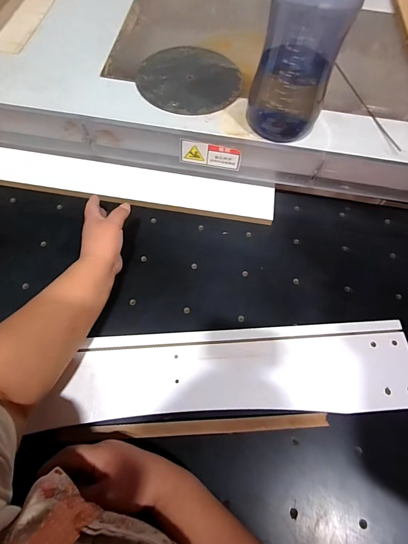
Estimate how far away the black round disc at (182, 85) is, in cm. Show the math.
Endpoints: (135, 80), (242, 80)
Real span: about 18.6 cm
Apparent span = 242 - 135 = 107 px
Focal length: about 310 px
Distance = focal length * real span / apparent span = 310 * 18.6 / 107 = 53.9 cm
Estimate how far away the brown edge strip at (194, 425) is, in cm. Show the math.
Endpoints: (91, 432), (327, 419)
Real span: about 30.9 cm
Apparent span = sqrt((327 - 91)^2 + (432 - 419)^2) = 236 px
Distance = focal length * real span / apparent span = 310 * 30.9 / 236 = 40.6 cm
